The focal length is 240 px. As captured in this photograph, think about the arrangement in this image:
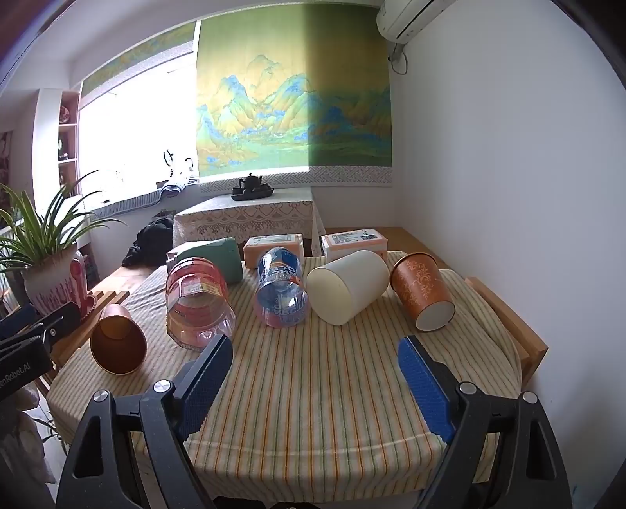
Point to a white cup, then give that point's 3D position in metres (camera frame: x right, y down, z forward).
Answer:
[346,287], at (0.036, 0.019, 0.258)

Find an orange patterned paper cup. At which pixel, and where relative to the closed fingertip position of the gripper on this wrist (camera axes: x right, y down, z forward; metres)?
[423, 289], offset (0.124, -0.014, 0.126)

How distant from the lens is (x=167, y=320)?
214mm

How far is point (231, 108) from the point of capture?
55.11 inches

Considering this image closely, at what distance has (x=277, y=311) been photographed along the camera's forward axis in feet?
0.927

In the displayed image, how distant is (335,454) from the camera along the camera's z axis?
14.4cm

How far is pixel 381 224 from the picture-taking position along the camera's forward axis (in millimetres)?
1823

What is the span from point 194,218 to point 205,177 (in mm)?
762

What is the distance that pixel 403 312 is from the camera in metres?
0.305

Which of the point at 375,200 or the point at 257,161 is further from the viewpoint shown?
the point at 375,200

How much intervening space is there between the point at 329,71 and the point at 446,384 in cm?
192.1

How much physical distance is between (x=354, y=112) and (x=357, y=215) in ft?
2.603

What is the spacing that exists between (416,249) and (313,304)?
1.241m

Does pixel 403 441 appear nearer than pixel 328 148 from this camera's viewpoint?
Yes

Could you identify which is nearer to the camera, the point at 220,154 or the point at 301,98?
the point at 301,98

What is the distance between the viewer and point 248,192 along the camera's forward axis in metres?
1.227

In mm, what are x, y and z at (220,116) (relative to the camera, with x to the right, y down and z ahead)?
(-692, -1138, 1421)

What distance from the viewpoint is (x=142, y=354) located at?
21.9cm

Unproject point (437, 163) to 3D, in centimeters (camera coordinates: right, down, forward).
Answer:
(69.2, -59.6, 112.6)
